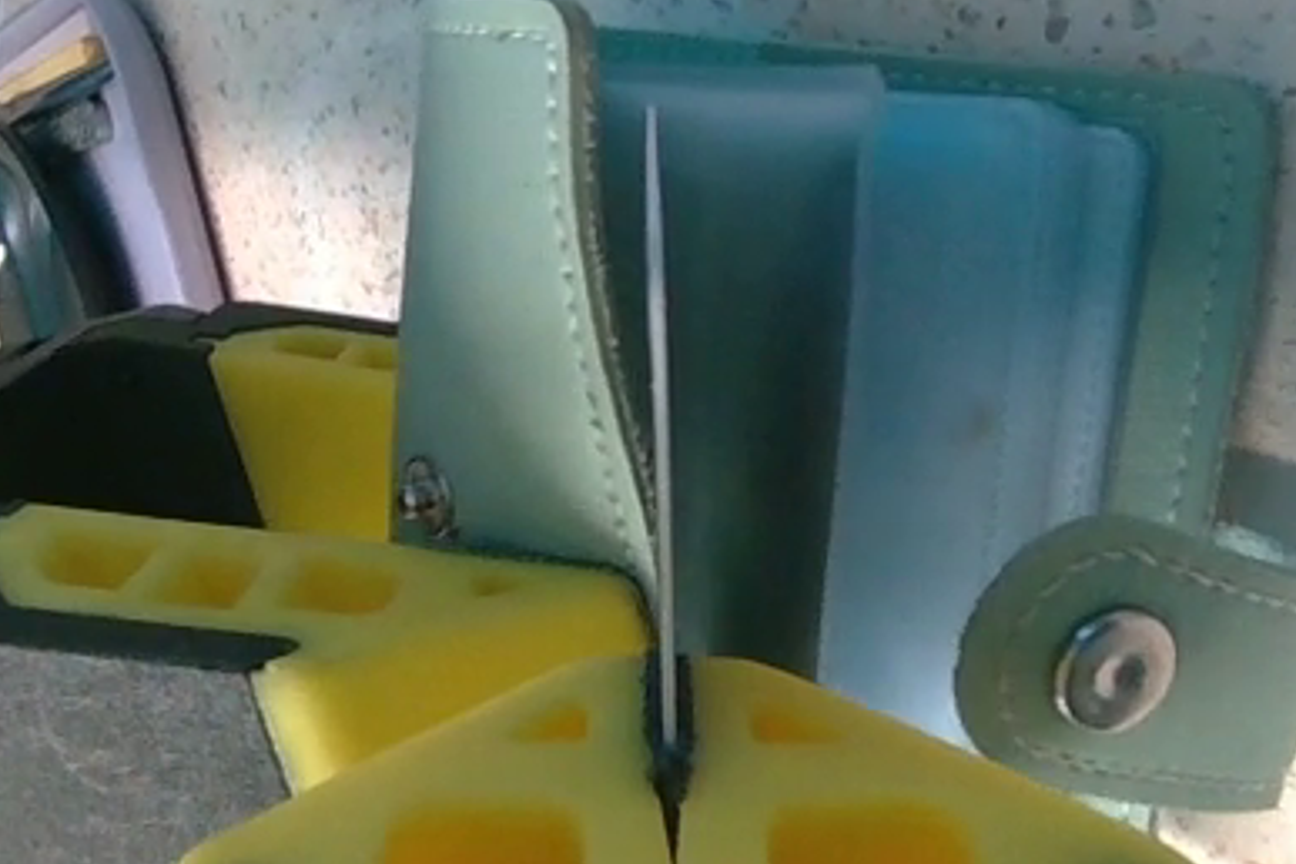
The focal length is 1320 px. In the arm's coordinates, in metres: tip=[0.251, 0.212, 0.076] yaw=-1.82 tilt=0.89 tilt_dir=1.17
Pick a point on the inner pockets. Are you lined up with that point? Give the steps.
Inner pockets: at (952, 329)
Spot straight below the gripper: (1150, 456)
Error right in the image ≈ -0.015 m
Error up in the image ≈ 0.012 m
Image right, in the arm's axes = (cos(yaw), sin(yaw)) = (cos(-1.82), sin(-1.82)) = (-0.247, -0.969)
Image up, in the arm's axes = (-sin(yaw), cos(yaw)) = (0.969, -0.247)
Move = error right × image right + error up × image up = -0.015 × (-0.247, -0.969) + 0.012 × (0.969, -0.247) = (0.015, 0.012) m
Goal = tip + move = (0.251, 0.212) + (0.015, 0.012) = (0.266, 0.224) m
Length of the move = √(0.015² + 0.012²) = 0.019 m
Lined up (within 0.02 m)? 0.019 < 0.02, so yes
